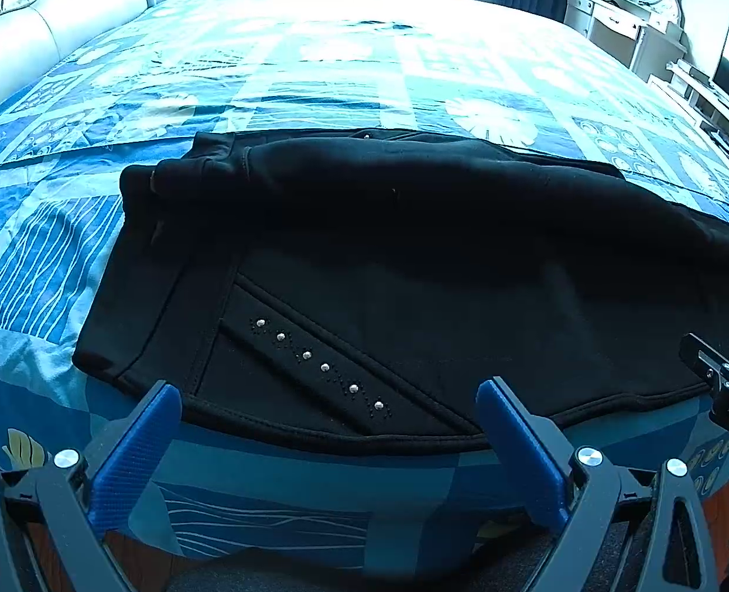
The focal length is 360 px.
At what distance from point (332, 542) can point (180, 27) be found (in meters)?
1.112

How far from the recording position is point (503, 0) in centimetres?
198.2

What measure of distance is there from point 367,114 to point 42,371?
0.389m

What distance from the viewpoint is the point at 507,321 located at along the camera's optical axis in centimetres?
20.7

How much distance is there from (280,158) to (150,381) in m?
0.164

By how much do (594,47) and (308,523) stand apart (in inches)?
63.45

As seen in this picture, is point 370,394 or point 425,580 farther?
point 425,580

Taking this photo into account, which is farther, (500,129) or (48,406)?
(500,129)

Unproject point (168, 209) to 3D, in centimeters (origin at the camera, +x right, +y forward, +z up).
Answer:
(-14.3, 23.3, 6.4)

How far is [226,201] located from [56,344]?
6.42 inches

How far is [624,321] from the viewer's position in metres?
0.215

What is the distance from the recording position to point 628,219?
24.1cm

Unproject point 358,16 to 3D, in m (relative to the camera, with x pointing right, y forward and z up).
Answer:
(0.003, 0.682, 0.669)

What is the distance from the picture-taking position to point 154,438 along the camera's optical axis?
88mm

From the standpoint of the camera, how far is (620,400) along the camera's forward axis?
17.3cm

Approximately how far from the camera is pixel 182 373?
0.573ft

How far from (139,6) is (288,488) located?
1.608 metres

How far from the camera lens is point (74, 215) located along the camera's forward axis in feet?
0.824

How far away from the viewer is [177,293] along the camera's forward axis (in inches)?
8.07

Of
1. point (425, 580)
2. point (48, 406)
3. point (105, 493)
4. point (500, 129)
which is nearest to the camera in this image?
point (105, 493)

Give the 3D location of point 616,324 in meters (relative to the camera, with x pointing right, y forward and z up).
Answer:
(0.181, 0.212, -0.022)

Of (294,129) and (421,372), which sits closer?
(421,372)

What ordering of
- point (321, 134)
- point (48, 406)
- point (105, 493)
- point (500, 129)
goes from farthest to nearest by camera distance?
point (500, 129) → point (321, 134) → point (48, 406) → point (105, 493)
